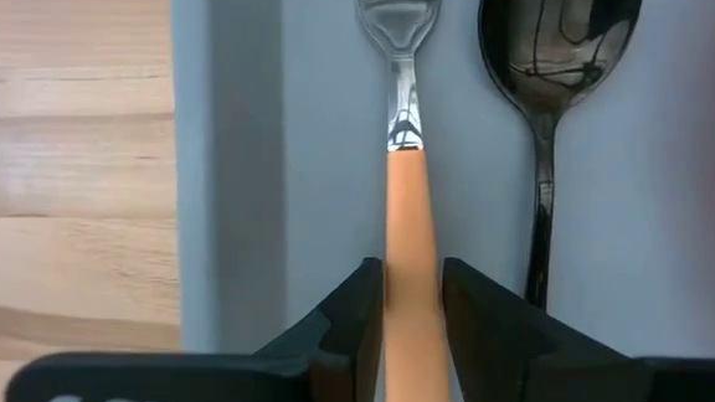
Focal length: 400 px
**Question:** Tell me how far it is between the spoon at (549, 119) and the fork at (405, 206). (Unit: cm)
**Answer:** 4.6

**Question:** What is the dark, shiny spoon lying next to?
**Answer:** The spoon is lying to the right of a fork with an orange handle.

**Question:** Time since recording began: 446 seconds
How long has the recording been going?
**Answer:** The recording has been going for 446 seconds.

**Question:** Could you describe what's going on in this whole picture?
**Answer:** A grey tray sits on a pale wooden surface and holds a fork with an orange handle and a dark, shiny spoon. The black jaws of a gripper reach in from the bottom edge, one on each side of the fork's handle.

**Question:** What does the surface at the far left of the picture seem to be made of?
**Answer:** Light-coloured wood

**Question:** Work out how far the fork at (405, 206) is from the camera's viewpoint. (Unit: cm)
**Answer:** 10.9

